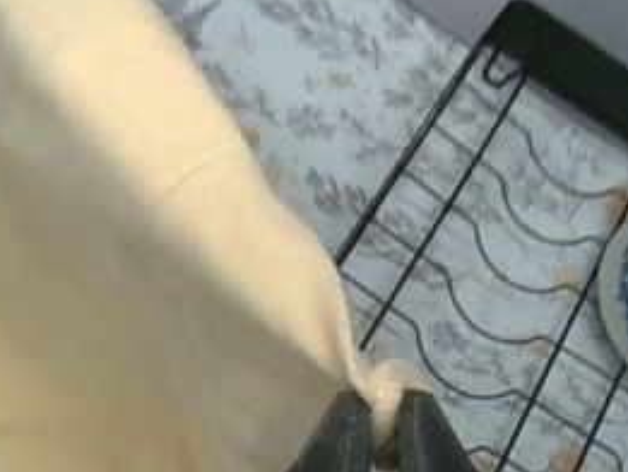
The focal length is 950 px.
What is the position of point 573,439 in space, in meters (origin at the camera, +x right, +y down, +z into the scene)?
(0.137, 0.107, 0.484)

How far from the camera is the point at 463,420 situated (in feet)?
1.589

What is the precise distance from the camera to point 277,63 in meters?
0.566

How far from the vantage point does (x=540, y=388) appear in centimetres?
48.7

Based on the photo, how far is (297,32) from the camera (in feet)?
1.893

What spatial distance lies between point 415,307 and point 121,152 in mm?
331

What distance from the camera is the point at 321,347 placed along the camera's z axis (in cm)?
15.7

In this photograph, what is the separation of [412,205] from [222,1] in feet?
0.557

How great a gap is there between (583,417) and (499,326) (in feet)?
0.218

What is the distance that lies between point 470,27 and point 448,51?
0.068 feet

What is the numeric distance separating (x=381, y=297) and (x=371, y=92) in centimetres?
13.2

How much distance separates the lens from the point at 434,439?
0.117 metres

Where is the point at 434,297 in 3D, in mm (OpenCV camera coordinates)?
(66, 34, 513)

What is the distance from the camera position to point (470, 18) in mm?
587

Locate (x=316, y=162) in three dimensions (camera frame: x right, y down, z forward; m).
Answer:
(0.002, -0.041, 0.542)

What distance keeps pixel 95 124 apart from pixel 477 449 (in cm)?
32.1

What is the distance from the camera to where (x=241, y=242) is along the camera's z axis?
182mm

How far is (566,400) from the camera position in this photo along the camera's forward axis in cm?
49.2
